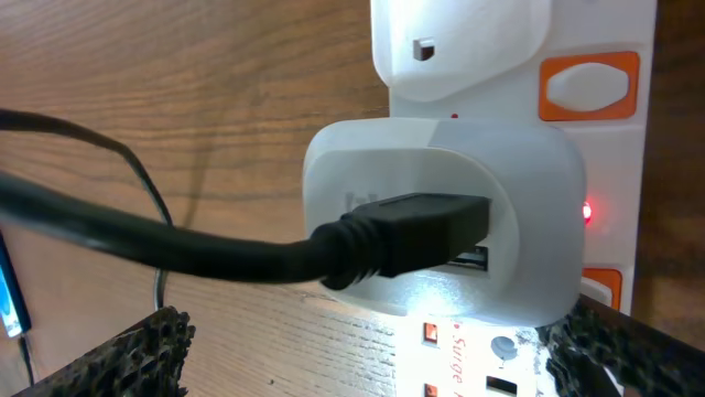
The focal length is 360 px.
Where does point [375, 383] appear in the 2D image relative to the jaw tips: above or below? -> below
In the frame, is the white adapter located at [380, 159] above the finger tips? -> yes
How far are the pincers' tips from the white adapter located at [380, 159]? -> approx. 4.6 cm
